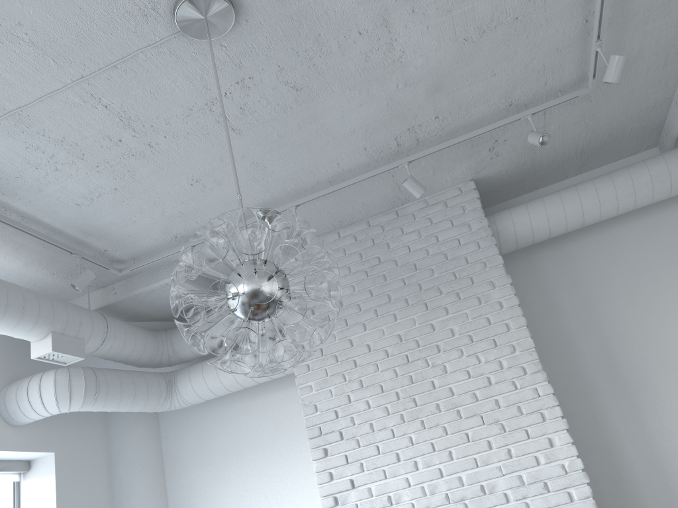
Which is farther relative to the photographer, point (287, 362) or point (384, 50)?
point (384, 50)

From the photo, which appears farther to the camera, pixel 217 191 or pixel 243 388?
pixel 243 388

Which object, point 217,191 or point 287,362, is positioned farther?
point 217,191

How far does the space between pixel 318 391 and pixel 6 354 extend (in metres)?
2.27

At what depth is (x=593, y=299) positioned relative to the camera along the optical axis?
14.2 ft

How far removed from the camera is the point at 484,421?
373 cm

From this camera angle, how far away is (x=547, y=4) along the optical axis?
9.40 ft

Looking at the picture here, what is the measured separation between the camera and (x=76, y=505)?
4363 millimetres

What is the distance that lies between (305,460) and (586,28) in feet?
11.7

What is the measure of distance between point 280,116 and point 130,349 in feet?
7.64

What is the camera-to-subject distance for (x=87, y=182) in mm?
3278

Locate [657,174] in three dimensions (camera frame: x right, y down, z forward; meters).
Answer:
(2.17, -0.54, 4.00)

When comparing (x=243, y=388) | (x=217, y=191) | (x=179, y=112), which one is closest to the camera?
(x=179, y=112)

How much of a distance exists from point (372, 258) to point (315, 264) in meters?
2.31

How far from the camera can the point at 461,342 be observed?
3.94 m

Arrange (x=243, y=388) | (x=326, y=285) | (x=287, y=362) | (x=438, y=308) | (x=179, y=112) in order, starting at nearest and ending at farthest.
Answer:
(x=326, y=285) → (x=287, y=362) → (x=179, y=112) → (x=438, y=308) → (x=243, y=388)

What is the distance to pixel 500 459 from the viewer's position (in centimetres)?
363

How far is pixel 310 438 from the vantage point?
13.3 feet

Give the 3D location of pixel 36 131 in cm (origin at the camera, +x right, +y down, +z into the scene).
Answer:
(-146, -59, 284)

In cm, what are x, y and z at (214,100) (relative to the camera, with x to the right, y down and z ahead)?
(-62, -76, 293)

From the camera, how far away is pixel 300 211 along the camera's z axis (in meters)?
4.15

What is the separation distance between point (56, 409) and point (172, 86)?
2.50 metres

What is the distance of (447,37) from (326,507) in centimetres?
297
